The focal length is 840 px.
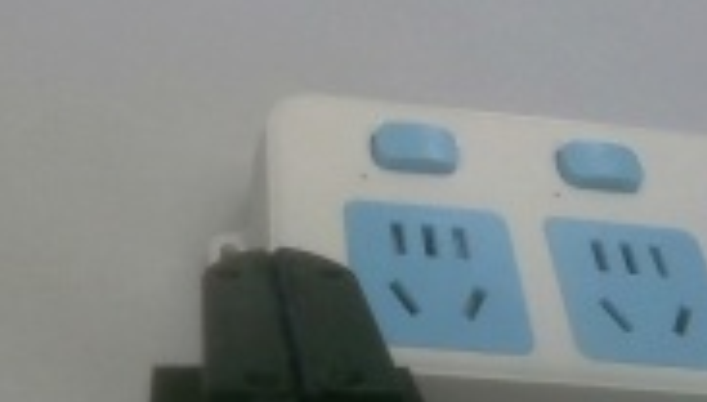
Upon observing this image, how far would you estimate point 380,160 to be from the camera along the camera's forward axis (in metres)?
0.18

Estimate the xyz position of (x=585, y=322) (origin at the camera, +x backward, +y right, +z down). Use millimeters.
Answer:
(-169, 43, 24)

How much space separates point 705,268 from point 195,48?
138 mm

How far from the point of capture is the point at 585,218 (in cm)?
18.8

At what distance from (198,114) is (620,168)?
102 millimetres

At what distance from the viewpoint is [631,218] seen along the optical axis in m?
0.19

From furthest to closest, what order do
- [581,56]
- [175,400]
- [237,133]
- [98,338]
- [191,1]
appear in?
[581,56] > [191,1] > [237,133] > [98,338] > [175,400]

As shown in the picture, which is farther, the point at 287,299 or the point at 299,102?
the point at 299,102

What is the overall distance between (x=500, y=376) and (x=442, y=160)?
50 mm

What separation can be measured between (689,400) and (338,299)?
0.314 feet

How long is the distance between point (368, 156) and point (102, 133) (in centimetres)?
7.1

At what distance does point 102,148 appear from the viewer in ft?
0.67

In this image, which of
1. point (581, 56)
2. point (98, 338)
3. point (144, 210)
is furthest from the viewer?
point (581, 56)

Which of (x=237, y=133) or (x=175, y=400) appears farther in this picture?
(x=237, y=133)

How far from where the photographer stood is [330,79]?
0.798ft

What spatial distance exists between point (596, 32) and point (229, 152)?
0.14 m

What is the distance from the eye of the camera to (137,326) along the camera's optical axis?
0.18m

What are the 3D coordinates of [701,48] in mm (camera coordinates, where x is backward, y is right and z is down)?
(-297, 108, -48)

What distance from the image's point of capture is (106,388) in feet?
0.54

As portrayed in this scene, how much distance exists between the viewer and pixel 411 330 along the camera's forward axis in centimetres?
15.8

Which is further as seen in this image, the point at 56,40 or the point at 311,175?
the point at 56,40

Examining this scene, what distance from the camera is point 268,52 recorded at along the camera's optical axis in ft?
0.80

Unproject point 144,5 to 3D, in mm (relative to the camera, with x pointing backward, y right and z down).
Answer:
(-244, -61, -57)
